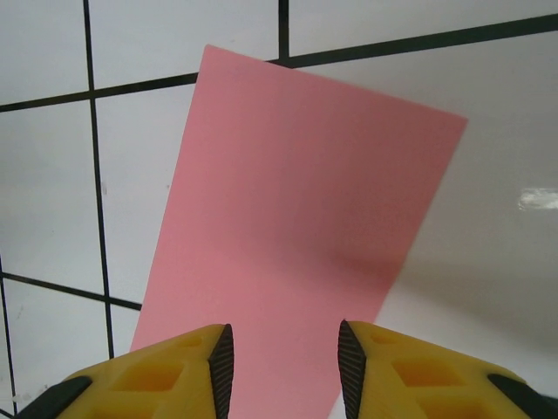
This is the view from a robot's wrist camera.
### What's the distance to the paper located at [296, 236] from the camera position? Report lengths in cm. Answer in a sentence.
The depth of the paper located at [296, 236] is 12.3 cm.

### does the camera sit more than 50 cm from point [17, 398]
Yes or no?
No

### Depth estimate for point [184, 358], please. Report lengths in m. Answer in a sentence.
The depth of point [184, 358] is 0.070 m.

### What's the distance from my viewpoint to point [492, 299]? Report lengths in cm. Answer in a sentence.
The z-distance from the camera to point [492, 299] is 9.8 cm.

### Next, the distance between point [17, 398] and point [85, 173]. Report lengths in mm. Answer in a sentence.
Taking depth into account, point [17, 398] and point [85, 173] are 172 mm apart.

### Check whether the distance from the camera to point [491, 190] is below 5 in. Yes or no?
Yes

